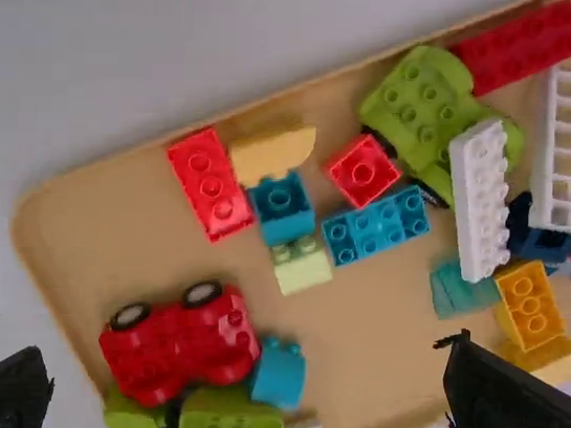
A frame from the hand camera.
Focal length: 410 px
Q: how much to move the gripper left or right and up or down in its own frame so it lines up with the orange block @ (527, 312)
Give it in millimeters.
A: 192 to the right, then 107 down
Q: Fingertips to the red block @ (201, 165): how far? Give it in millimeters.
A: 168
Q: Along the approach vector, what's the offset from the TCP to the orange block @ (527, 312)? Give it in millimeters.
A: 149
